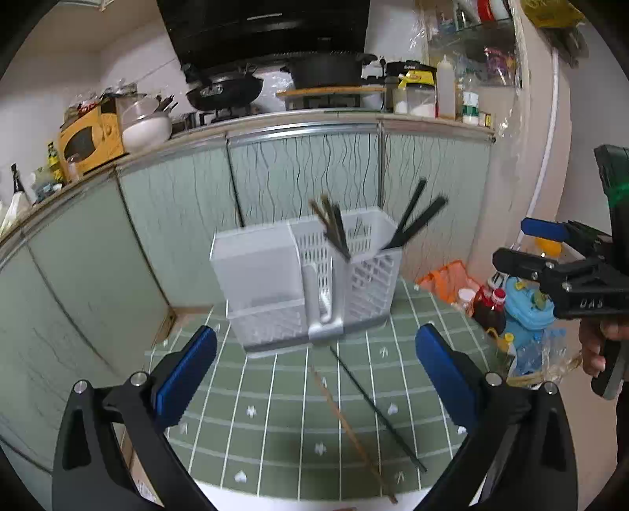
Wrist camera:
Ignore everything else; how wide is the white slotted utensil holder? Roughly is fine.
24 centimeters

So how far away from us is the pot @ (313, 70) in this picture? Roughly is fine.
68 centimeters

